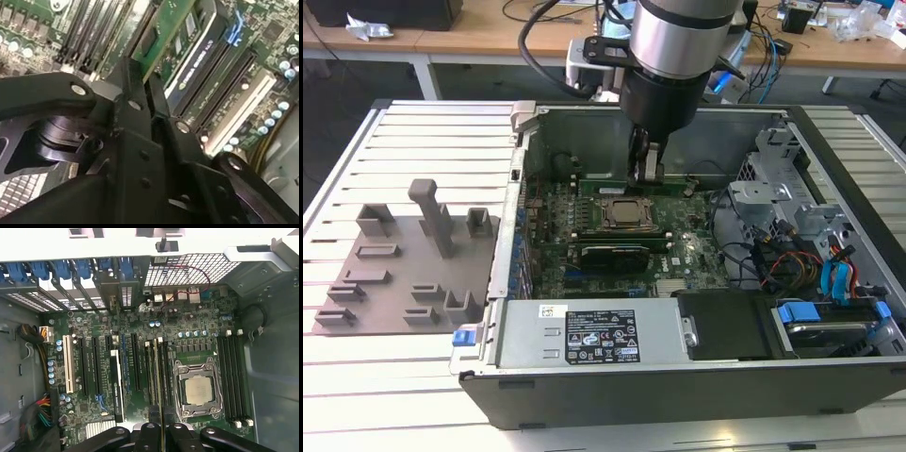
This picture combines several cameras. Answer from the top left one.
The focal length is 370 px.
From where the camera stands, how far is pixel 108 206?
80mm

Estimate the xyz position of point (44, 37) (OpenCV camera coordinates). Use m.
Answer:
(-0.085, -0.061, 0.291)

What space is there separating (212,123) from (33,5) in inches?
6.98

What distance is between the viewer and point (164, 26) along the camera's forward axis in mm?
166

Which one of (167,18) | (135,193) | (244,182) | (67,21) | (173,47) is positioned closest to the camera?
(135,193)

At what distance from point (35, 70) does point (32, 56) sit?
14 millimetres

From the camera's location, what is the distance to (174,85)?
0.23m

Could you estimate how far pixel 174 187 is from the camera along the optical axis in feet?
0.37

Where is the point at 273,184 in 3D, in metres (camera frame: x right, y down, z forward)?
(0.095, 0.056, 0.300)

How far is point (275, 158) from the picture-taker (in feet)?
1.04

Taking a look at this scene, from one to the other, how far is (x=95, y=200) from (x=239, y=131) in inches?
10.12

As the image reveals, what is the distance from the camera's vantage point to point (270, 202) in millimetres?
115

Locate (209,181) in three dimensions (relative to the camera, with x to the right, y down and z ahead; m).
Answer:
(0.016, 0.018, 0.102)

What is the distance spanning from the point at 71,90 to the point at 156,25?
72mm

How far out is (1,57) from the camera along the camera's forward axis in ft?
0.99

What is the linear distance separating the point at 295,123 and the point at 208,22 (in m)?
0.14

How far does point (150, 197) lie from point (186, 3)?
0.10 meters

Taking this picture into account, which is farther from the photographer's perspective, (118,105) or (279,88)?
(279,88)

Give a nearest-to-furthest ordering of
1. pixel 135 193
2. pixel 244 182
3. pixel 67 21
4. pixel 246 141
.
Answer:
1. pixel 135 193
2. pixel 244 182
3. pixel 67 21
4. pixel 246 141

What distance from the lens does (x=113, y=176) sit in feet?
0.28

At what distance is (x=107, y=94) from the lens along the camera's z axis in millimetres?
135

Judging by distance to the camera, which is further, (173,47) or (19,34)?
(19,34)

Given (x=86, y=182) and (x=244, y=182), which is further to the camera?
(x=244, y=182)
